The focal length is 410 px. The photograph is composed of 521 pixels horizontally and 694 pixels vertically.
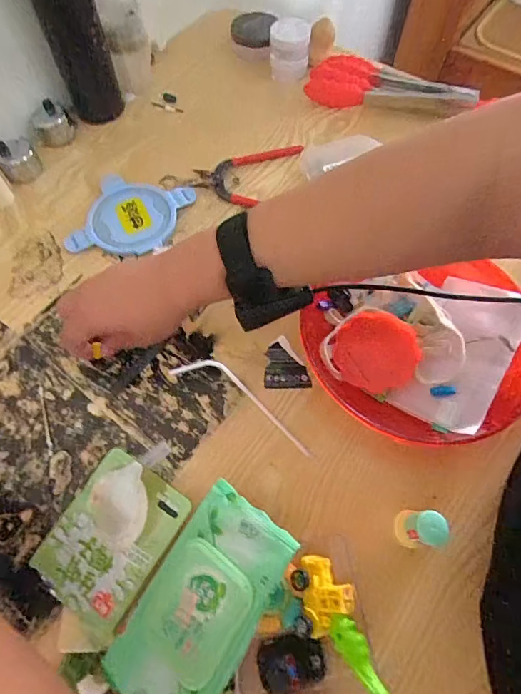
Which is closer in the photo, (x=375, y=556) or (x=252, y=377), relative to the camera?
(x=375, y=556)

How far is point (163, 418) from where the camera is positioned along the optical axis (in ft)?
1.232

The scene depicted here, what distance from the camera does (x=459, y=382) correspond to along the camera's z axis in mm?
369

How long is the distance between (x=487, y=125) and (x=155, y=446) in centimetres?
34.0

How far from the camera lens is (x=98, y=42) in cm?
46.2

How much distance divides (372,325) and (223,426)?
0.167 m

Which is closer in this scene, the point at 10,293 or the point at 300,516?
the point at 300,516

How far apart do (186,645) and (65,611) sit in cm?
10.2

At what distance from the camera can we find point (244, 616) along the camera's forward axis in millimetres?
269

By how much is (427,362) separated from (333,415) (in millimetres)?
99

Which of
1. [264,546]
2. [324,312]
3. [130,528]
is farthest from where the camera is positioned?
[324,312]

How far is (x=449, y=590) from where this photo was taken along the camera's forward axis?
32.7 cm

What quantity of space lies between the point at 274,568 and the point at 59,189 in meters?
0.472

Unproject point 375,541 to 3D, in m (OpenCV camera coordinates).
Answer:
(0.093, 0.159, 0.338)

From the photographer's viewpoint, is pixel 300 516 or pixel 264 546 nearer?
pixel 264 546

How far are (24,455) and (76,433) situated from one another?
4.6 centimetres

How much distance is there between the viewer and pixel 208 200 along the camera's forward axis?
48.3cm

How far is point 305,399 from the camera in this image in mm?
386

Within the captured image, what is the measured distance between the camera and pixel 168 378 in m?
0.392

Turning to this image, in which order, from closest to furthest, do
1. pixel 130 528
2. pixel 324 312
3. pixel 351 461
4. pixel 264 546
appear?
pixel 264 546
pixel 130 528
pixel 351 461
pixel 324 312

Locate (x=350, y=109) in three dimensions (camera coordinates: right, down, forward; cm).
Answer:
(12.0, -31.9, 55.0)

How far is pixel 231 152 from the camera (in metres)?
0.555

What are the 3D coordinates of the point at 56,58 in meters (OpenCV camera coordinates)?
(-0.236, -0.334, 0.467)
